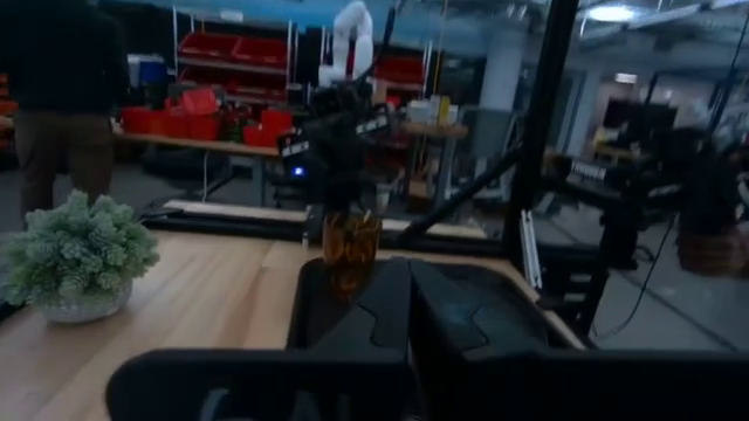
To make space for a caption beside the cup at pixel (x=352, y=232), away from the plant at pixel (x=84, y=249), should the image be padded on the right or left edge? Answer in JSON.
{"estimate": "right"}
Listing them left to right as the camera sees them, which should I name first, the plant at pixel (x=84, y=249) or the cup at pixel (x=352, y=232)? Answer in JSON.
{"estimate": "the plant"}
